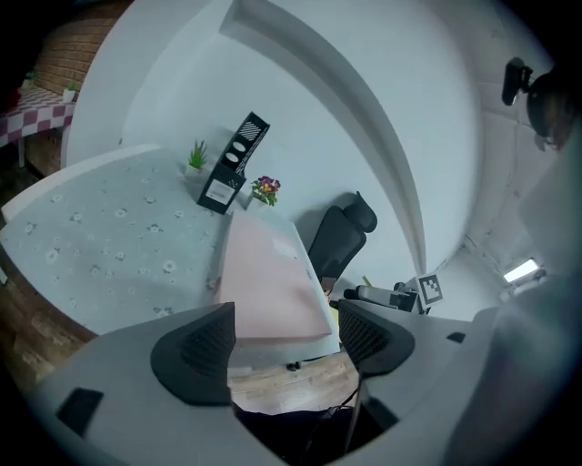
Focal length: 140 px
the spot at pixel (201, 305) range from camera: 171 mm
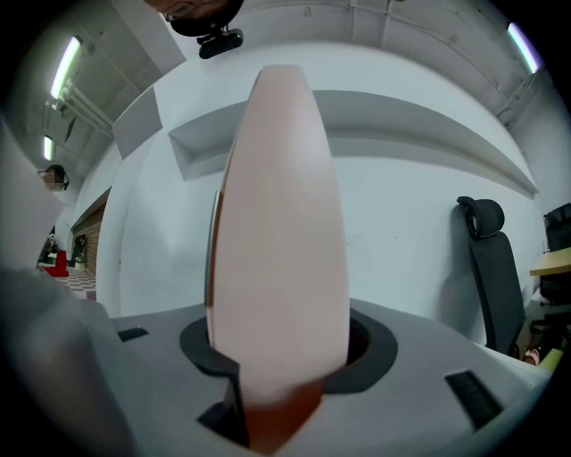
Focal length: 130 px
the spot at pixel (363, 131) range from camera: 426 mm
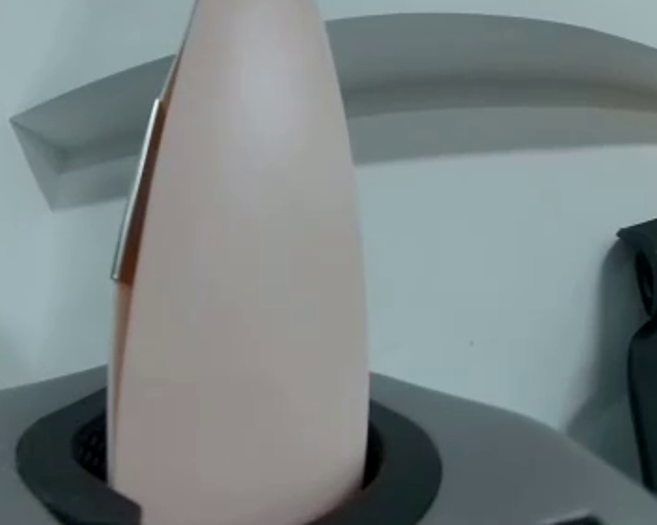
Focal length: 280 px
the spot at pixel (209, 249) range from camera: 58 mm
